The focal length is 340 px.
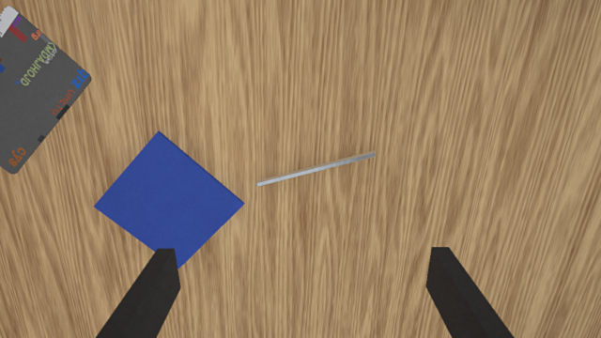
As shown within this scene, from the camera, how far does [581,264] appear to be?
0.24 metres

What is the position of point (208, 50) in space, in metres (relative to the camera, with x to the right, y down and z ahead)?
(-0.052, -0.067, 0.190)

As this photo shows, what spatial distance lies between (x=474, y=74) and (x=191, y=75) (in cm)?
16.4

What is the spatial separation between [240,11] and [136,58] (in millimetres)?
65

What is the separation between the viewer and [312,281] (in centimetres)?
24.1

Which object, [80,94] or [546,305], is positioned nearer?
[80,94]

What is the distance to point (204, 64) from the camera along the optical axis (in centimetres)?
19.2

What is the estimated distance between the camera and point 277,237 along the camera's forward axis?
0.23 m

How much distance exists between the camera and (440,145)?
209mm

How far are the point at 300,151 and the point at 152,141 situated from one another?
3.56 inches

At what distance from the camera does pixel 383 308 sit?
0.820ft

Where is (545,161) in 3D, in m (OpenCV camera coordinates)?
(0.155, -0.004, 0.213)

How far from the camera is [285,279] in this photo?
241 millimetres

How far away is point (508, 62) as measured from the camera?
19.3 cm

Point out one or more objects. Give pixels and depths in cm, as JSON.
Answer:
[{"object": "tile", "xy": [168, 200], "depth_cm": 21.7}, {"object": "card", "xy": [32, 87], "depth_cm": 19.5}]

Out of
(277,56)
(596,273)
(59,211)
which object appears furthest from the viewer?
(596,273)

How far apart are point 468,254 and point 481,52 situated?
0.14 metres

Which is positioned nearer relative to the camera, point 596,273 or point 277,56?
point 277,56
